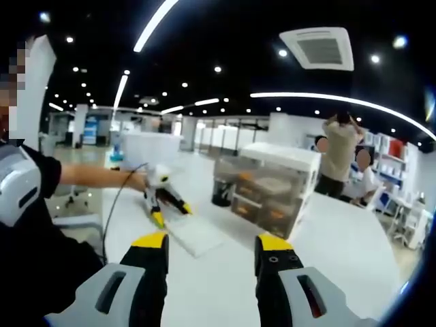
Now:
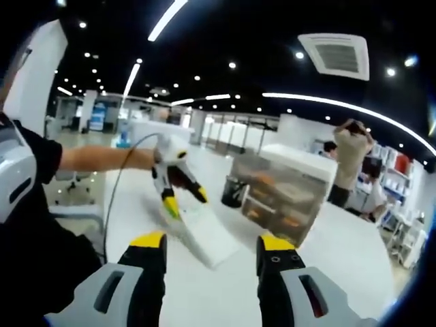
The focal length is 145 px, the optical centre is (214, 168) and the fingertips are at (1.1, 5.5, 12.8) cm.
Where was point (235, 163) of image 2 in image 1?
[217, 165]
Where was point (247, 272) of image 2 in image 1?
[242, 268]
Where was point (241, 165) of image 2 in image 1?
[226, 166]
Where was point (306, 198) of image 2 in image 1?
[284, 189]
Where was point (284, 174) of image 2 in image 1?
[264, 169]
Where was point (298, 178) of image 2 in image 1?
[277, 172]
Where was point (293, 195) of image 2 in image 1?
[272, 188]
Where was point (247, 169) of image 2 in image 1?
[232, 169]
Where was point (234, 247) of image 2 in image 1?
[223, 240]
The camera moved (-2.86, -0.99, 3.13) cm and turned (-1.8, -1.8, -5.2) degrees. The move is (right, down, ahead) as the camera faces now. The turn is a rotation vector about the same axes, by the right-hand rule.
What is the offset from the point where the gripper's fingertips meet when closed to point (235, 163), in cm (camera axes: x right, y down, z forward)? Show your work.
Same point in image 1: (217, 165)
Lens distortion: small
Without the rotation = (217, 165) rotated by (1.8, 1.8, 5.2) degrees = (222, 161)
Parallax in x = 222 - 235 = -13 px
Pixels from centre = 222 - 214 = 8 px
Depth = (focal length * move right - pixels from centre * move ahead) / parallax = (145 * (-2.86) - 8 * 3.13) / (-13) = (-414.7 - 25.04) / (-13) = -439.74 / (-13) = 33.8 cm
Right of the camera = (x - centre x) * depth / focal length = (235 - 214) * 33.8 / 145 = 4.9 cm
Down from the camera = (y - centre y) * depth / focal length = (163 - 168) * 33.8 / 145 = -1.2 cm
Offset = (right, down, depth) - fingertips = (4.9, -1.2, 33.8) - (1.1, 5.5, 12.8) = (3.8, -6.7, 21.0) cm
Is that point where the fingertips would close? no
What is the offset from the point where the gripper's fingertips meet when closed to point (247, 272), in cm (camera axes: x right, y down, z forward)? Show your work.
Same point in image 1: (242, 268)
Lens distortion: too large to triangulate
Depth ~ 22.4 cm
Right of the camera ~ 6.5 cm
Down from the camera ~ 20.4 cm
Offset = (right, down, depth) - fingertips = (6.5, 20.4, 22.4) - (1.1, 5.5, 12.8) = (5.4, 14.9, 9.6) cm
Is that point where the fingertips would close? no
